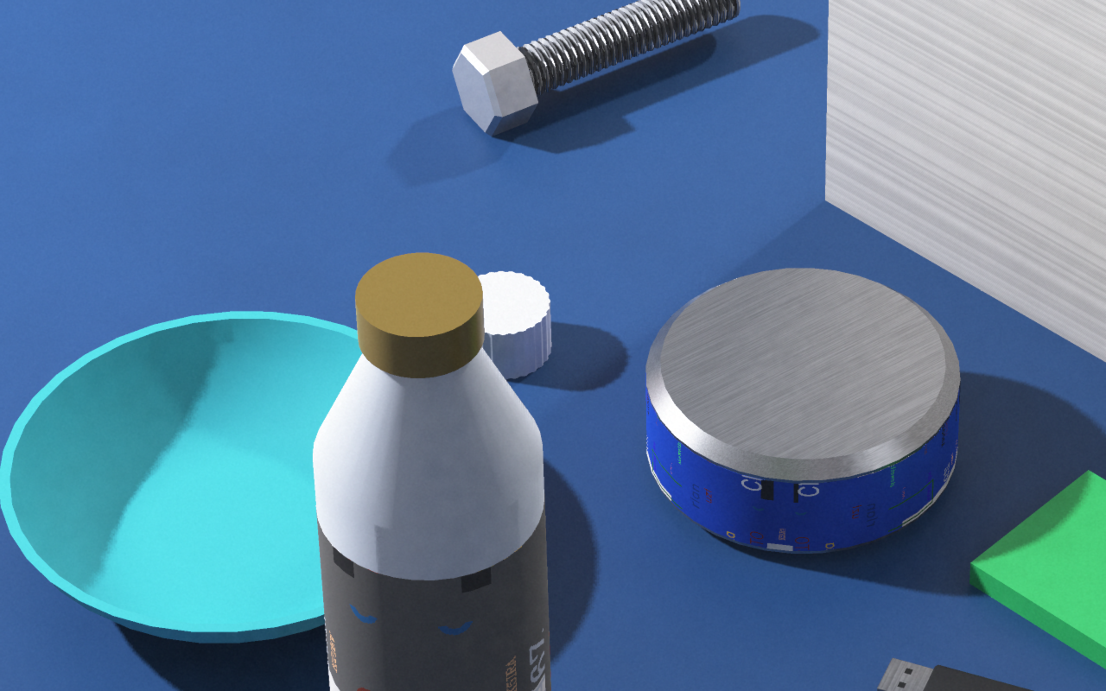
(1) Please determine how far apart the cap at x=516, y=323 and the can at x=802, y=410 are.
Solution: approx. 0.3 feet
(2) What distance is the bowl at x=183, y=475 from the camera at?
Solution: approx. 4.4 feet
(3) depth of the can at x=802, y=410
Solution: approx. 4.3 feet
(4) What is the true 3D distance from the bolt at x=570, y=54 to point x=252, y=151?
Solution: approx. 0.3 feet
(5) Please report the distance between the lens and the bolt at x=570, y=54.
Solution: approx. 4.8 feet
(6) How far does the camera sit from the cap at x=516, y=323?
Solution: approx. 4.5 feet
